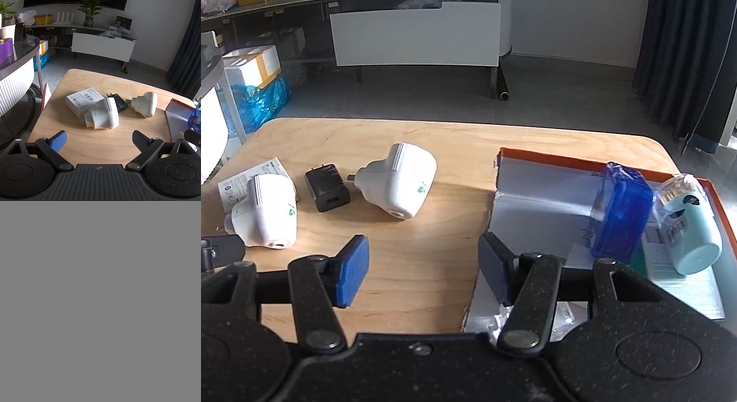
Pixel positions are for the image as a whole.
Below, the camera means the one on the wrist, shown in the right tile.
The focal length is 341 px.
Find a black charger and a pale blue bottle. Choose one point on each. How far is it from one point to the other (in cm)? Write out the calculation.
Black charger: at (328, 190), depth ≈ 30.6 cm
Pale blue bottle: at (691, 232), depth ≈ 17.3 cm
Difference across the image ≈ 27.0 cm
Depth difference = 30.6 - 17.3 = 13.3 cm
Total distance = √(difference across the image² + depth difference²) = √(27.0² + 13.3²) = 30.1 cm
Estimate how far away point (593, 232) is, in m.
0.23
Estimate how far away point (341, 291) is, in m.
0.09
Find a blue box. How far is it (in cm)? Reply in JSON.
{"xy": [620, 216], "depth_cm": 19.4}
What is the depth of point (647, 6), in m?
1.13
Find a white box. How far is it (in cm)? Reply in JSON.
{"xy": [238, 187], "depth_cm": 30.3}
